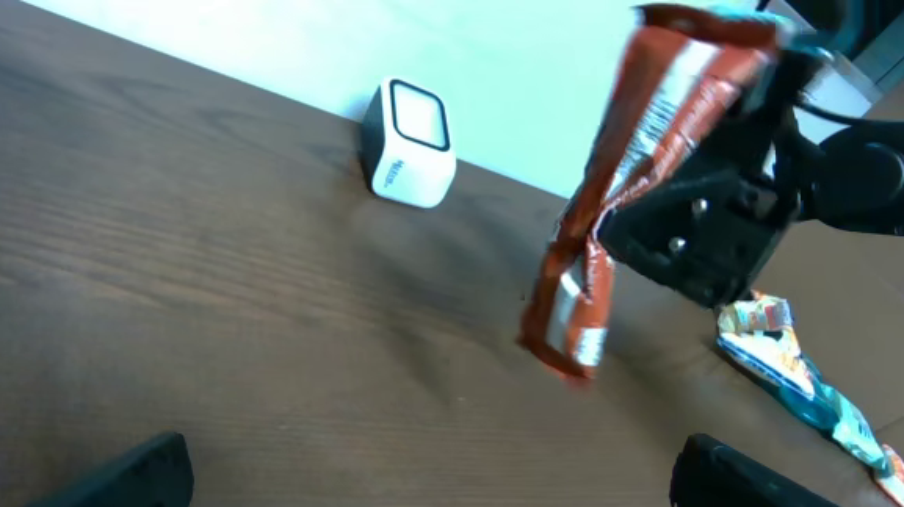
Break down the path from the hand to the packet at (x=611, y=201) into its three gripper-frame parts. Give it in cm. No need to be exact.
Right by 8cm / up by 1cm / forward by 14cm.

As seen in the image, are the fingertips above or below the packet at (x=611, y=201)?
Below.

